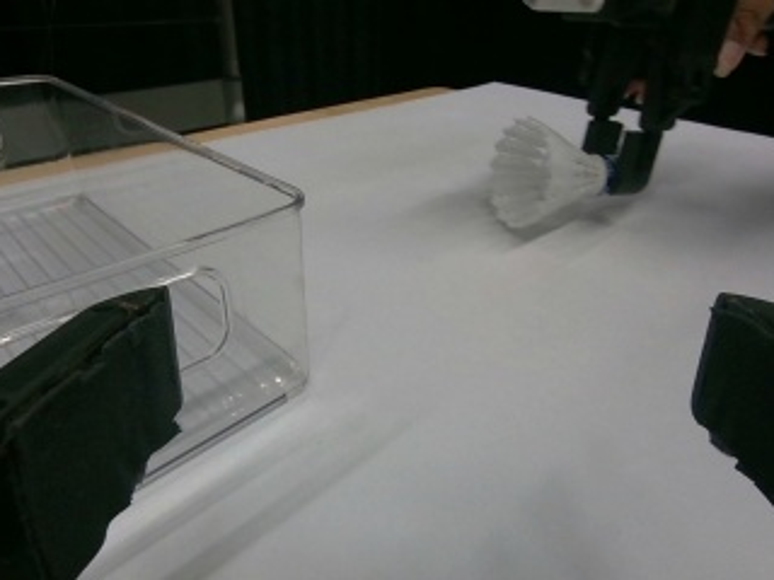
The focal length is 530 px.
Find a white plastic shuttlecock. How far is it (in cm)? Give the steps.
Pixel: (545, 175)
Opposite edges: (514, 229), (565, 141)
Span in the image = √((565 - 514)² + (229 - 141)²) = 102 px
Actual span ≈ 5.9 cm
Distance = focal length × actual span / span in the image = 530 × 5.9 / 102 = 30.7 cm
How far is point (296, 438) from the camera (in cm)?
18.7
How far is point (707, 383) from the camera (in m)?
0.09
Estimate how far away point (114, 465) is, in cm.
7.0
